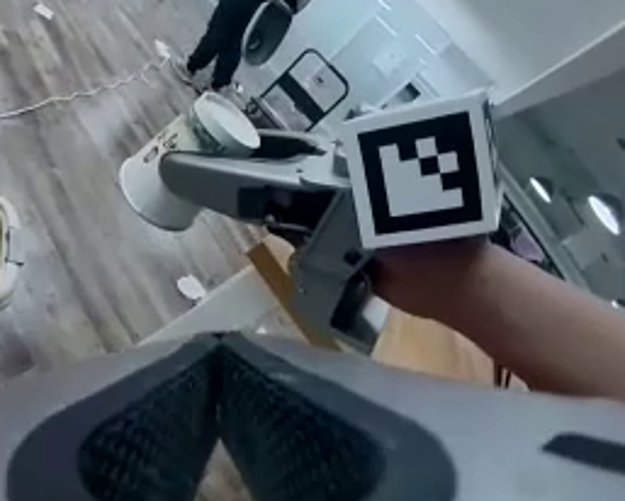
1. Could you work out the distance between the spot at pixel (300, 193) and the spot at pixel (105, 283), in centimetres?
Roughly 104.9 cm.
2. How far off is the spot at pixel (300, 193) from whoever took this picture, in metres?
Roughly 0.194 m.
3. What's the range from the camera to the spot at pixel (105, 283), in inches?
Roughly 40.6 in.
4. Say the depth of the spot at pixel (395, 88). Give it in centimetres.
Roughly 519.4 cm.
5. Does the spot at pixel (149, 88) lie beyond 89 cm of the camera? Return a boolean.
True
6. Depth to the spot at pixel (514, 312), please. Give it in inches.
Roughly 8.1 in.
